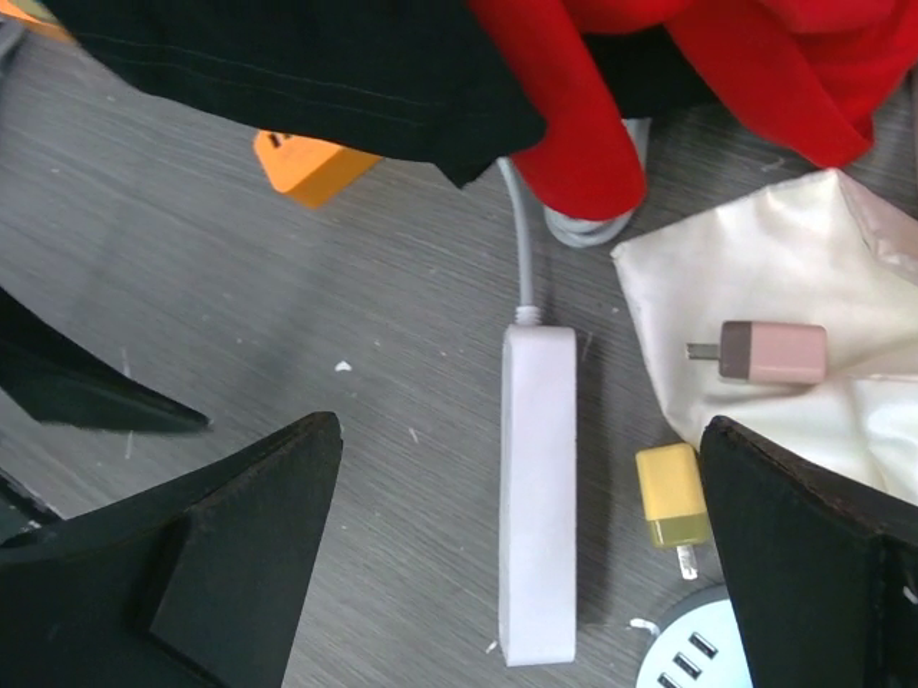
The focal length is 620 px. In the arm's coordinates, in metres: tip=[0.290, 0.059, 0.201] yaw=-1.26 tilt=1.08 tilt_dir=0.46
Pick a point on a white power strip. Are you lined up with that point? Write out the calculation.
White power strip: at (537, 586)
Spot straight below the gripper: (617, 449)
Gap right in the picture ~ -0.033 m
Gap up in the picture ~ -0.063 m
Picture right, in the arm's axes = (cos(yaw), sin(yaw)) = (cos(-1.26), sin(-1.26)) = (0.306, -0.952)
Picture up, in the arm's axes = (-sin(yaw), cos(yaw)) = (0.952, 0.306)
Move = gap right * picture right + gap up * picture up = -0.033 * (0.306, -0.952) + (-0.063) * (0.952, 0.306) = (-0.070, 0.012) m
Target = tip + move = (0.290, 0.059) + (-0.070, 0.012) = (0.220, 0.071) m
Length of the move = sqrt((-0.070)**2 + 0.012**2) = 0.071 m
Lined up (within 0.02 m)? 0.071 >= 0.02, so no
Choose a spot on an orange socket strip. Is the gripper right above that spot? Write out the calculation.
Orange socket strip: at (313, 165)
Spot straight below the gripper: (617, 449)
Gap right in the picture ~ -0.175 m
Gap up in the picture ~ 0.169 m
Picture right, in the arm's axes = (cos(yaw), sin(yaw)) = (cos(-1.26), sin(-1.26)) = (0.306, -0.952)
Picture up, in the arm's axes = (-sin(yaw), cos(yaw)) = (0.952, 0.306)
Move = gap right * picture right + gap up * picture up = -0.175 * (0.306, -0.952) + 0.169 * (0.952, 0.306) = (0.107, 0.218) m
Target = tip + move = (0.290, 0.059) + (0.107, 0.218) = (0.397, 0.277) m
Length of the move = sqrt(0.107**2 + 0.218**2) = 0.243 m
Lined up (within 0.02 m)? 0.243 >= 0.02, so no
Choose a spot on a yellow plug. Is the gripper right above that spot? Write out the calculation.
Yellow plug: at (667, 469)
Spot straight below the gripper: (617, 449)
Gap right in the picture ~ 0.027 m
Gap up in the picture ~ -0.010 m
Picture right, in the arm's axes = (cos(yaw), sin(yaw)) = (cos(-1.26), sin(-1.26)) = (0.306, -0.952)
Picture up, in the arm's axes = (-sin(yaw), cos(yaw)) = (0.952, 0.306)
Move = gap right * picture right + gap up * picture up = 0.027 * (0.306, -0.952) + (-0.010) * (0.952, 0.306) = (-0.001, -0.029) m
Target = tip + move = (0.290, 0.059) + (-0.001, -0.029) = (0.289, 0.030) m
Length of the move = sqrt((-0.001)**2 + (-0.029)**2) = 0.029 m
Lined up (within 0.02 m)? 0.029 >= 0.02, so no
